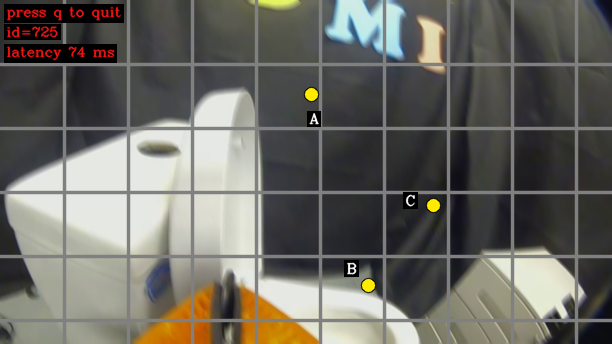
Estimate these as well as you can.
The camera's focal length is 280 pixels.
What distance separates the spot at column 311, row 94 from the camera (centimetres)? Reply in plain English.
About 101.4 cm from the camera.
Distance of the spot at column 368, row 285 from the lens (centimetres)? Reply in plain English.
It's roughly 131.8 cm from the lens.
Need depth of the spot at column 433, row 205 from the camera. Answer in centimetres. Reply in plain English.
About 125.3 cm.
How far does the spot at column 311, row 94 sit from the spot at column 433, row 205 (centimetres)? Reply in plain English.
80.9 cm
